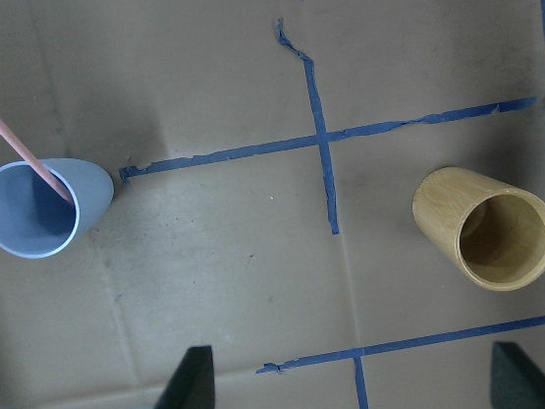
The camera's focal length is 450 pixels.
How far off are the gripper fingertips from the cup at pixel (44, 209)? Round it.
0.37 m from the fingertips.

